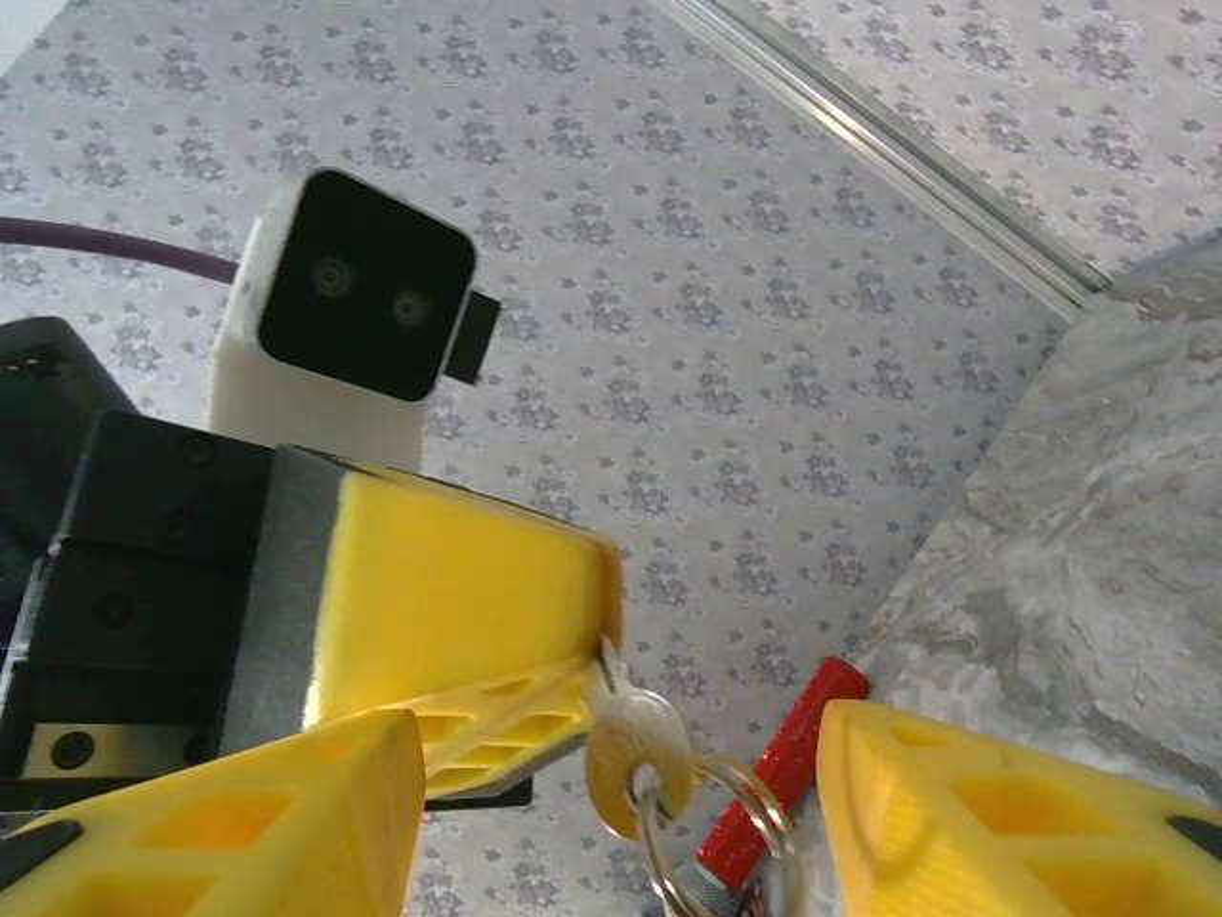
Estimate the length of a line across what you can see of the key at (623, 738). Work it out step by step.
Real size ≈ 1.3 cm
Opposite edges: (587, 738), (690, 738)
Apparent size = 690 − 587 = 103 px
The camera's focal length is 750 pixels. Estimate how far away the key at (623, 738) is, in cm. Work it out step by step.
Distance from the camera = focal length × real size ÷ apparent size = 750 × 1.3 ÷ 103 = 9.5 cm
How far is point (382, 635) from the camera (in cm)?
9.5
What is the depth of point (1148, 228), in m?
0.632
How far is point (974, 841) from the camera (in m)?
0.060
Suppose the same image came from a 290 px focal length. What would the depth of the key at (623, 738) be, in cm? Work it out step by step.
Distance from the camera = focal length × real size ÷ apparent size = 290 × 1.3 ÷ 103 = 3.7 cm
